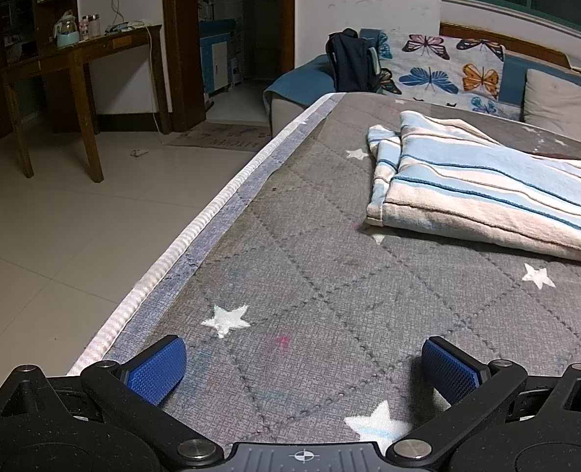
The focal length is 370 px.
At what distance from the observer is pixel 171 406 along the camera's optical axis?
0.134 m

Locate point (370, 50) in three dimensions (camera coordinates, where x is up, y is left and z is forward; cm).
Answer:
(68.2, -28.5, 120.4)

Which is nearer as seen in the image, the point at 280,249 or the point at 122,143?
the point at 280,249

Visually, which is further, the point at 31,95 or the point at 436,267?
the point at 31,95

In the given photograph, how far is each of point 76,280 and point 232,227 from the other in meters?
1.204

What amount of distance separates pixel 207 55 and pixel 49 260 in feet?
7.206

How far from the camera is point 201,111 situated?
2.444 metres

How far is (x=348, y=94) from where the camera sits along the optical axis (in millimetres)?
533

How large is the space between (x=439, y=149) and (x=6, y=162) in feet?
10.352

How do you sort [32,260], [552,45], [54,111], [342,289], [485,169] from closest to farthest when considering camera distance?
[342,289] → [485,169] → [32,260] → [552,45] → [54,111]

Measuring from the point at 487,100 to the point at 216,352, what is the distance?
1730 mm

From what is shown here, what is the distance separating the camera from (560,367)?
0.439 feet

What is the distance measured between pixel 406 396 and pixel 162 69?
8.018ft

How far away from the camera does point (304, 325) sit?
0.552 ft

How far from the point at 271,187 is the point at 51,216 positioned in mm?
1717

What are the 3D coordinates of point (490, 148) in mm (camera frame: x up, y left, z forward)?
(78, -172, 279)

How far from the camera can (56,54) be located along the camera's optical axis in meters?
1.390

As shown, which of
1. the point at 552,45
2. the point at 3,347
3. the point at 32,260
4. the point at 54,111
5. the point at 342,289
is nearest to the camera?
the point at 342,289

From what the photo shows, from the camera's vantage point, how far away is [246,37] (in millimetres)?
3260

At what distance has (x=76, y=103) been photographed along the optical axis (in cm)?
154.2

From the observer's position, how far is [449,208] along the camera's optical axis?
8.18 inches

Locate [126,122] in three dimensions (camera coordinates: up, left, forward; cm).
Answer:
(83.0, 118.2, 239.5)

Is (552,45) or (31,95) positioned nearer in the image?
(552,45)
